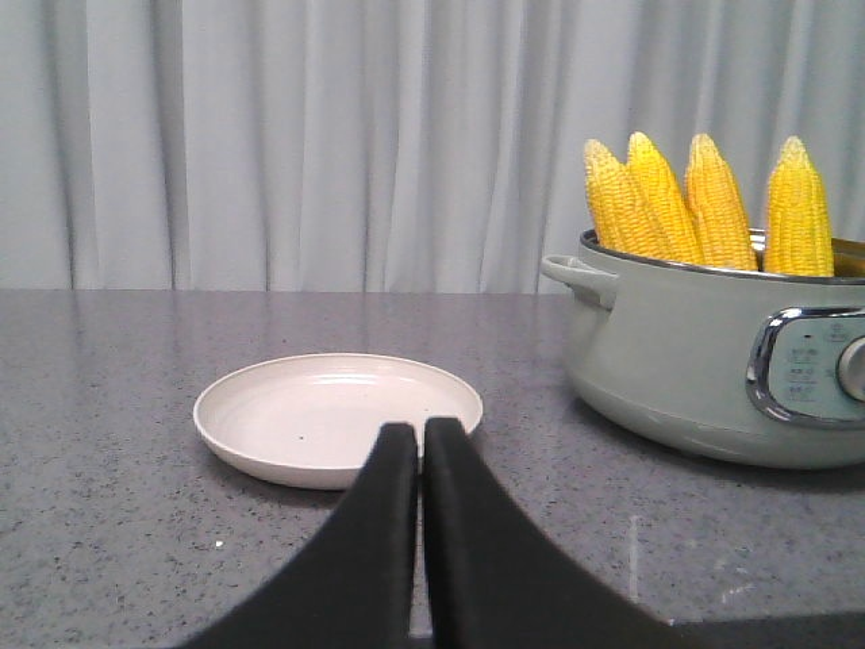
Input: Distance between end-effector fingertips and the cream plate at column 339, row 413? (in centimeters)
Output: 38.3 cm.
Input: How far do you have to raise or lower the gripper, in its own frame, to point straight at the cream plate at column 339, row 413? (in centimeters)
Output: 19.2 cm down.
